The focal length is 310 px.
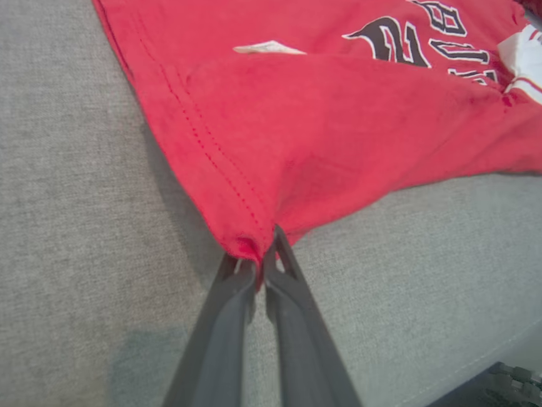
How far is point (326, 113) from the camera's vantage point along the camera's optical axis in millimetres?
140

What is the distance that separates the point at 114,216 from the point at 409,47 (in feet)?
0.74

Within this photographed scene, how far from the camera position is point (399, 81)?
0.551 feet

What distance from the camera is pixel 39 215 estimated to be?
11.8 centimetres

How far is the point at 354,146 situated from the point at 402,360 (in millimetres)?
115

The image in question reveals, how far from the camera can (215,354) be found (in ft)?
0.20

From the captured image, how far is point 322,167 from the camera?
0.459ft

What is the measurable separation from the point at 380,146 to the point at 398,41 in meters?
0.11

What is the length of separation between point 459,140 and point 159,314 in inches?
8.35

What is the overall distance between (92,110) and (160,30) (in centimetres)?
6.2

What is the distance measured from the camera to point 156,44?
159 mm

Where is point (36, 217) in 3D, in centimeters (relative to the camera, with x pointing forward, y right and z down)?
(11.8, -9.2, 0.6)

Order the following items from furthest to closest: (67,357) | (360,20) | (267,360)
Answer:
(360,20)
(267,360)
(67,357)

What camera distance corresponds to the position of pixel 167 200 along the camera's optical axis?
0.14 m

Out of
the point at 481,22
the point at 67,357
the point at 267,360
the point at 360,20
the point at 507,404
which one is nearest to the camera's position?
the point at 67,357

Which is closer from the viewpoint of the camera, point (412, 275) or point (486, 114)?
point (412, 275)

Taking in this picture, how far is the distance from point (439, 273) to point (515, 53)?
215 millimetres

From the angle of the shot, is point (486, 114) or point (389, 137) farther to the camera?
point (486, 114)

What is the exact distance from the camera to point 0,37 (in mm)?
138

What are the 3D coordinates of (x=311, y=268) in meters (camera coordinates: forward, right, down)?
(0.154, 0.020, 0.033)

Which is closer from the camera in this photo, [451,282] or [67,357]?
[67,357]

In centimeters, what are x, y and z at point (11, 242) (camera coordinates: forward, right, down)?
(11.2, -9.9, 1.5)

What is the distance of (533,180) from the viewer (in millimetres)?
247
